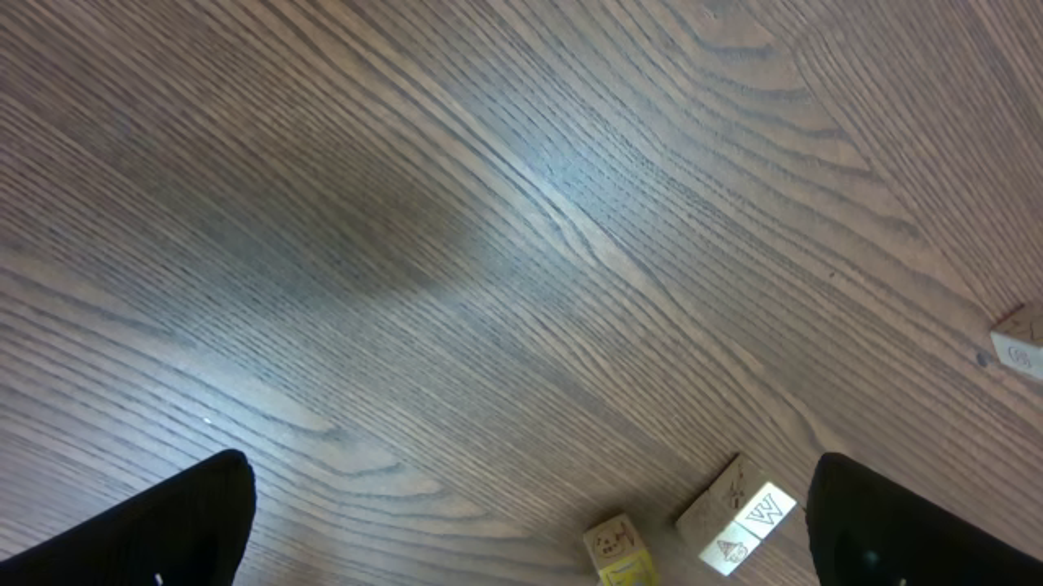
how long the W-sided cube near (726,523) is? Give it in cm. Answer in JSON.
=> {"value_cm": 5.8}
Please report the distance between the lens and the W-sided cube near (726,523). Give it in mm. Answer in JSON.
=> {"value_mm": 302}
